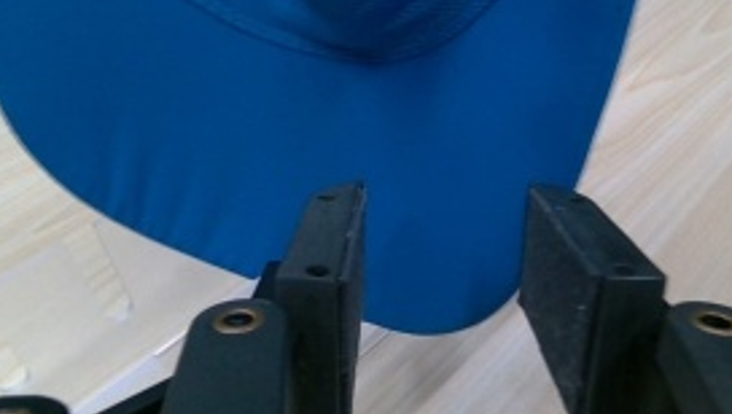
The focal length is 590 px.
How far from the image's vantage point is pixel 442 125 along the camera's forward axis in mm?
150

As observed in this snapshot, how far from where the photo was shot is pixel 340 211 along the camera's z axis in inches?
3.94

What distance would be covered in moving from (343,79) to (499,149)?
0.045 m

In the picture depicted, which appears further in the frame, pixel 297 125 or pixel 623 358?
pixel 297 125

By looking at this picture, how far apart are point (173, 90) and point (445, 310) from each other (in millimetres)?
99

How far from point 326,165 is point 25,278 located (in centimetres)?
10.3

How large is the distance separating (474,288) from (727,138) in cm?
20.3

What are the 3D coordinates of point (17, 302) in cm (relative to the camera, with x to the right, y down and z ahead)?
(-10.9, 3.0, 18.8)

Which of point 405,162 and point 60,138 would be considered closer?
point 405,162

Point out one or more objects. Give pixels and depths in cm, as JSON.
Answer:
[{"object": "blue brim", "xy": [308, 114], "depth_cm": 16.3}]

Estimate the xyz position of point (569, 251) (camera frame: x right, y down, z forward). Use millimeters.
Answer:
(31, 7, 87)

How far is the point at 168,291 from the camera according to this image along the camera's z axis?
23.1 centimetres

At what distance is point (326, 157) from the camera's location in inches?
6.48

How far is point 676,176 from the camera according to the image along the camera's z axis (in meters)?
0.267

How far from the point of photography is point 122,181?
0.598ft

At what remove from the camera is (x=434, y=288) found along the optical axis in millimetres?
163

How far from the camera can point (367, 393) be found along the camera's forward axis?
8.25 inches

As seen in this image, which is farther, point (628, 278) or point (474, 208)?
point (474, 208)
